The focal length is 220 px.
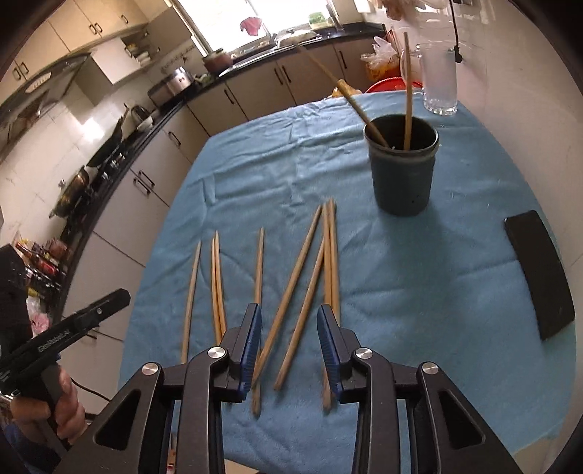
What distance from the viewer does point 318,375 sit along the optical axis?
0.629ft

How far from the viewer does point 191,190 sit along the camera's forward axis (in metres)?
0.455

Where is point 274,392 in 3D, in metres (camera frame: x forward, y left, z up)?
(0.196, 0.013, -0.143)

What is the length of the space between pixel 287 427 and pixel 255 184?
0.359 metres

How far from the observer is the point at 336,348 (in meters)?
0.083

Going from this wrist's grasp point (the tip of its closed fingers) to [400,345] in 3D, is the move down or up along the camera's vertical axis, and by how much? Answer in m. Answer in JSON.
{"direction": "down", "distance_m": 0.052}

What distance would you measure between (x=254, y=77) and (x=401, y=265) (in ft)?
4.800

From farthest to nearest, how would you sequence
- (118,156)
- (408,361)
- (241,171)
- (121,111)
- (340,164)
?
(121,111), (118,156), (241,171), (340,164), (408,361)

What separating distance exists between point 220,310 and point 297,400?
14.3 centimetres

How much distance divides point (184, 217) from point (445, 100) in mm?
589

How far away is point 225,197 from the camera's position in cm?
38.9

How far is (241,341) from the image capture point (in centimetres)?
8.4

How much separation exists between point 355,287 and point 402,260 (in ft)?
0.198

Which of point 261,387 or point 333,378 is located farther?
point 261,387

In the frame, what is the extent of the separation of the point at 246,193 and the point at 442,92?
1.467 ft

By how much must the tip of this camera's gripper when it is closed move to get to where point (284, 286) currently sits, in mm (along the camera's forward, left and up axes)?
(128, 4, -4)

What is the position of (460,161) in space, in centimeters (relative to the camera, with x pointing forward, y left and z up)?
(24.7, -26.6, 13.9)

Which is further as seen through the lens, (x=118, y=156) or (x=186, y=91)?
(x=186, y=91)

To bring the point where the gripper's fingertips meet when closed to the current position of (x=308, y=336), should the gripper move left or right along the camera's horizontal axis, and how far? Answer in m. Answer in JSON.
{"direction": "right", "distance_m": 0.021}

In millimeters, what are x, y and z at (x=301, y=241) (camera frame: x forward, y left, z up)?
(280, -17, 13)

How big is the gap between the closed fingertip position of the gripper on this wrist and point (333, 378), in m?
0.059

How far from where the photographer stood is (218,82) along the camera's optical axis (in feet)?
3.675

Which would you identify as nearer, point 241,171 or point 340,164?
point 340,164

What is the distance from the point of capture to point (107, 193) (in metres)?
0.765

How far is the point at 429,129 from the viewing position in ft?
0.577

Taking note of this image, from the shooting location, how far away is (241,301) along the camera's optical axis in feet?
0.878

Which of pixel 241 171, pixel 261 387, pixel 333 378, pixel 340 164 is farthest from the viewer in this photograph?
pixel 241 171
